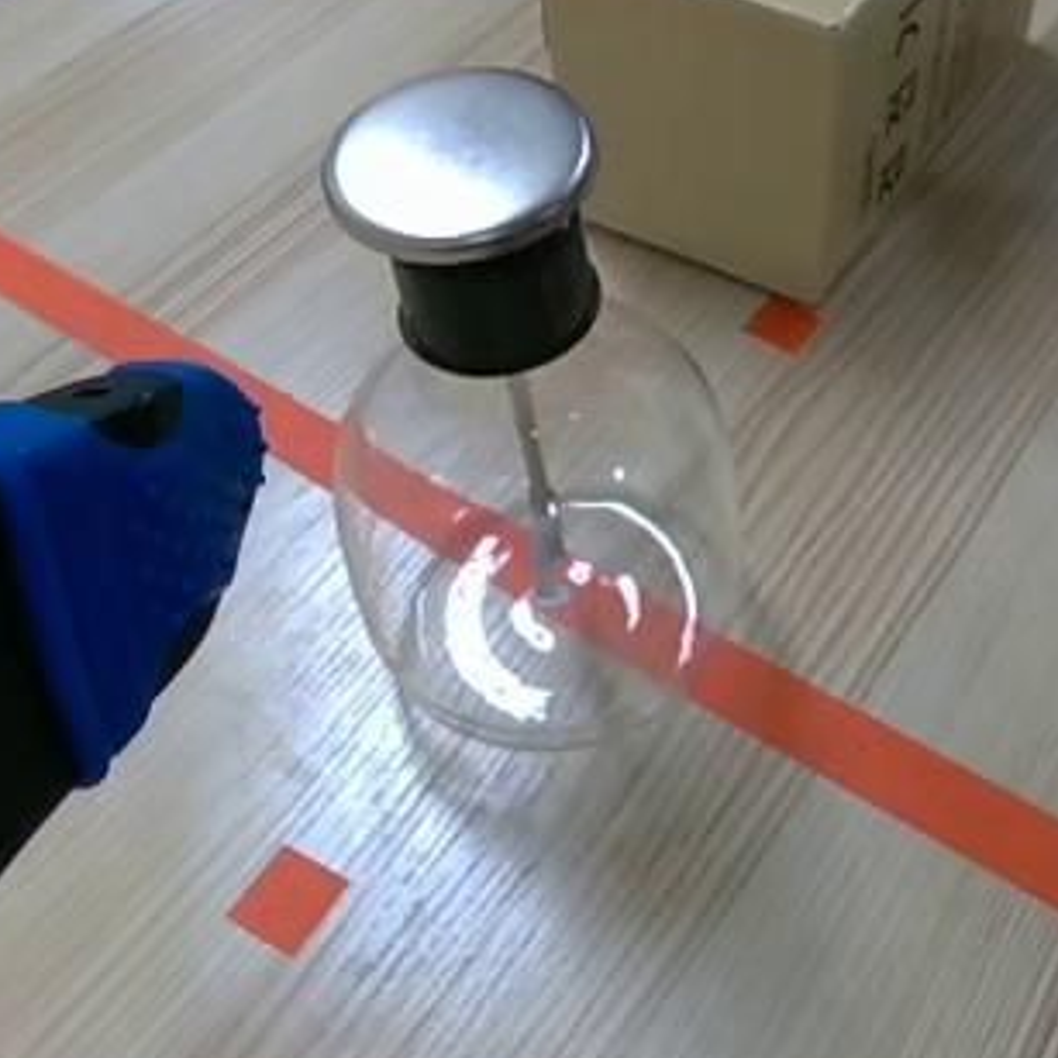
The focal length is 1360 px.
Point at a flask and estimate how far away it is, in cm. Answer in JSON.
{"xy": [535, 508], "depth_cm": 27.5}
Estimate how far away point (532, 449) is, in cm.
26.9
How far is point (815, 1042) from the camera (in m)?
0.278
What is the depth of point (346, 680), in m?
0.338
